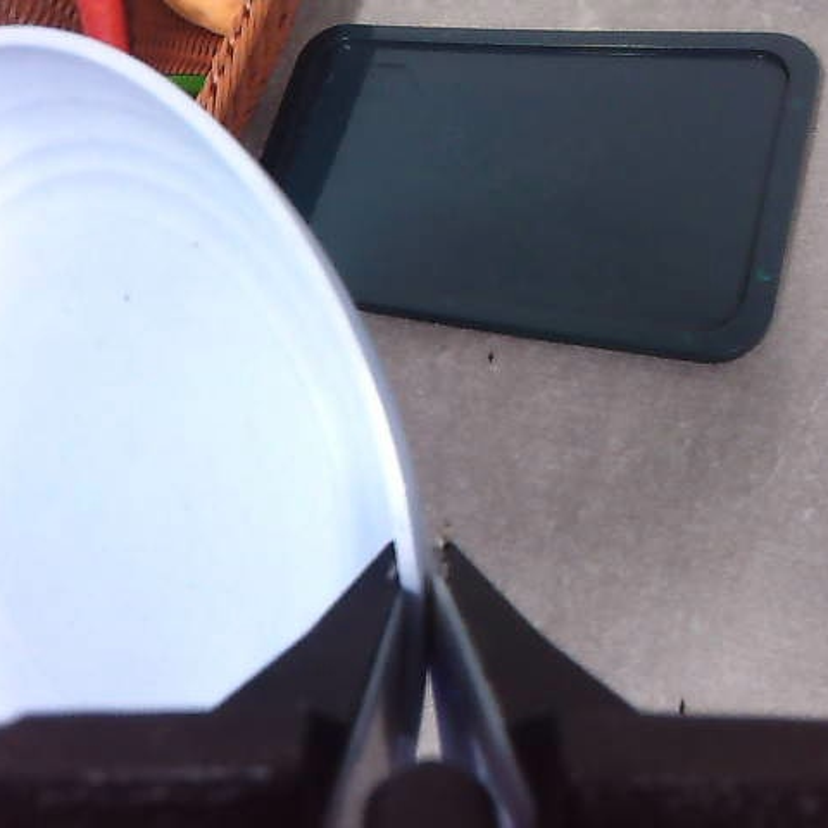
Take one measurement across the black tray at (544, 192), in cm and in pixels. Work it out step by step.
True size ≈ 27.3 cm
Edge pixels: (270, 131), (796, 206)
Size in the image = sqrt((796 - 270)^2 + (206 - 131)^2) = 531 px
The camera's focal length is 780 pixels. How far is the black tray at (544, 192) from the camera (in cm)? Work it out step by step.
Distance = focal length * true size / size in the image = 780 * 27.3 / 531 = 40.1 cm
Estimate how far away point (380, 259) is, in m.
0.389
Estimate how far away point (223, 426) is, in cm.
15.7
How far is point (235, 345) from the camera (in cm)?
15.2
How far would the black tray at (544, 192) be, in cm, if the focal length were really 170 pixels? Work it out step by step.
Distance = focal length * true size / size in the image = 170 * 27.3 / 531 = 8.7 cm
